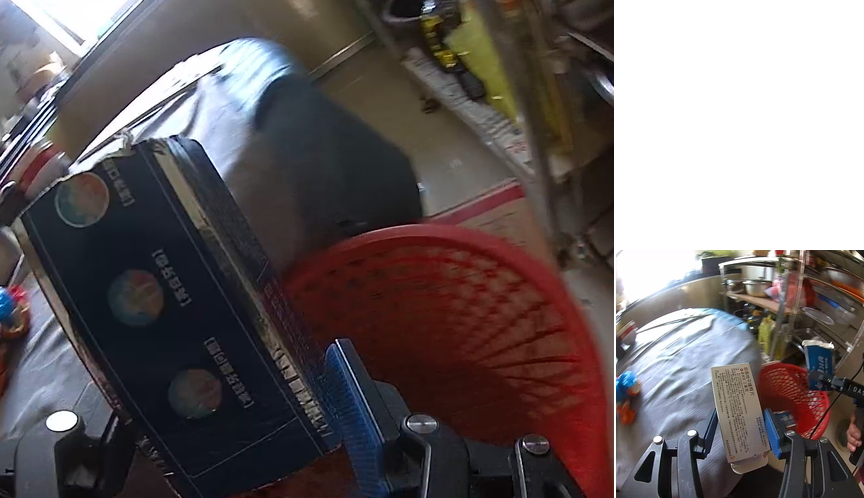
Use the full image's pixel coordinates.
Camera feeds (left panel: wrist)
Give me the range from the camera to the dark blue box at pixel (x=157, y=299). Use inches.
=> about 3.0 inches
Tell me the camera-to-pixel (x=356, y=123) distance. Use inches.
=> about 17.5 inches
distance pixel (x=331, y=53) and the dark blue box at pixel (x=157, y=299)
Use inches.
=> about 67.2 inches
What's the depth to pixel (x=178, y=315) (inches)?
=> about 3.0 inches
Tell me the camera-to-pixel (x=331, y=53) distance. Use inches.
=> about 61.4 inches
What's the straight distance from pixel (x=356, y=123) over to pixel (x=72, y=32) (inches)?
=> about 86.4 inches
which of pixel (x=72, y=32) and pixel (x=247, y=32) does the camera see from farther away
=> pixel (x=72, y=32)
